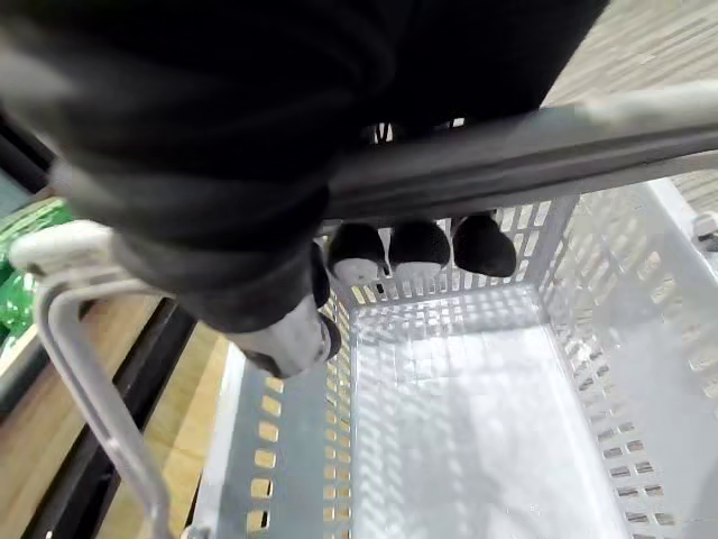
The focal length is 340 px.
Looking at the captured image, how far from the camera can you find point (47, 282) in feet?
0.288

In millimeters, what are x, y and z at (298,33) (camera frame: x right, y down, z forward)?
(-6, -31, 41)

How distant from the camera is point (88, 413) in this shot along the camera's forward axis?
0.103 m

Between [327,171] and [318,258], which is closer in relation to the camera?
[327,171]

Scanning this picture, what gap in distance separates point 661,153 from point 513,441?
0.984 ft

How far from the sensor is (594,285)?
256mm

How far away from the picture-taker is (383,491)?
30.7 cm

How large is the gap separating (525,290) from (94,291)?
0.377m

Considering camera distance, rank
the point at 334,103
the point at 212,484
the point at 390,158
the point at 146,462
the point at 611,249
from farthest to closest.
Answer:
the point at 611,249
the point at 212,484
the point at 146,462
the point at 390,158
the point at 334,103

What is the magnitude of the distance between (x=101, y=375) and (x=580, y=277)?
316 mm

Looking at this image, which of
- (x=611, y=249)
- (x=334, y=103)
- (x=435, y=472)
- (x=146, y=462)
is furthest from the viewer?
(x=435, y=472)

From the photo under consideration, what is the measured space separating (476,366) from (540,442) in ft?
0.270

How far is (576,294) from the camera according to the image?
0.288 meters

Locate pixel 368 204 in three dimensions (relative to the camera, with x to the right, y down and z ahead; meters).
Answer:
(0.004, -0.019, 0.082)

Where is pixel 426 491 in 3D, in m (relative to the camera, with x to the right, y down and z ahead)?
(0.068, 0.186, 0.300)

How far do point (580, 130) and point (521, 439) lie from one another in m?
0.310

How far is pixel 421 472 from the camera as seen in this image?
0.309 meters

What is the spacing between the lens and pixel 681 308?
6.52 inches

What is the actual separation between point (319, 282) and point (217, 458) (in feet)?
0.407

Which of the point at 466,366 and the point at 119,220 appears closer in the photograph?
the point at 119,220

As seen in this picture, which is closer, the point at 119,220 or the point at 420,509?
the point at 119,220

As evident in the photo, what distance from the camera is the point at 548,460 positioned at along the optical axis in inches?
11.41

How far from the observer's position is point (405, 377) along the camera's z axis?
0.354m
